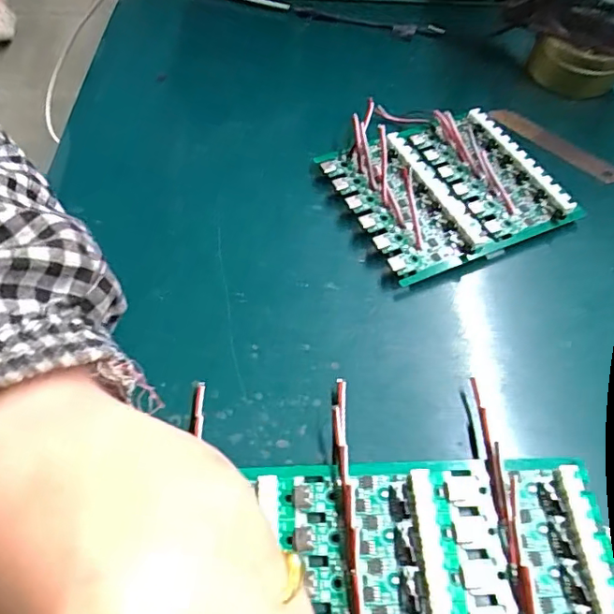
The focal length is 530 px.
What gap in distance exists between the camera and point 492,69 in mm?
393

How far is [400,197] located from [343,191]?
3.3 cm

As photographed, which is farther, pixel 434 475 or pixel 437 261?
pixel 437 261

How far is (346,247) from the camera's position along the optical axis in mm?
298

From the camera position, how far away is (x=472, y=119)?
33.6 cm

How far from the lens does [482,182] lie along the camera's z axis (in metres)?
0.313

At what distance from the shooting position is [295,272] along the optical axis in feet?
0.932

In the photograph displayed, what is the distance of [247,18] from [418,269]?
0.926 feet

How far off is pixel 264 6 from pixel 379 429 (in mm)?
347

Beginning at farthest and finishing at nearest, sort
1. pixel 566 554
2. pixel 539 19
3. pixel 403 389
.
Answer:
pixel 539 19 → pixel 403 389 → pixel 566 554

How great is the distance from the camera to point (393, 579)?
20.3 centimetres

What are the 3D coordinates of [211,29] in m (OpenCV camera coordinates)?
(-0.081, -0.235, 0.450)

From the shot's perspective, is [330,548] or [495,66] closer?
[330,548]

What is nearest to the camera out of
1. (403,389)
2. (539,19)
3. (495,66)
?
(403,389)

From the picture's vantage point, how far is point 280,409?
244mm

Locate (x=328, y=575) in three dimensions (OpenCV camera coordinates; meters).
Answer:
(0.008, 0.103, 0.204)

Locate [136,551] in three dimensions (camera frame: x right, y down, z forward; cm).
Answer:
(-4.1, 5.8, 12.6)

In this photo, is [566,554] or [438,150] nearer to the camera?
[566,554]

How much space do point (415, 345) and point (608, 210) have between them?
157mm

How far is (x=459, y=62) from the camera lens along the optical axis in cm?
40.1

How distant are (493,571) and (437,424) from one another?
0.062 m

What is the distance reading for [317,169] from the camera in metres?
0.321
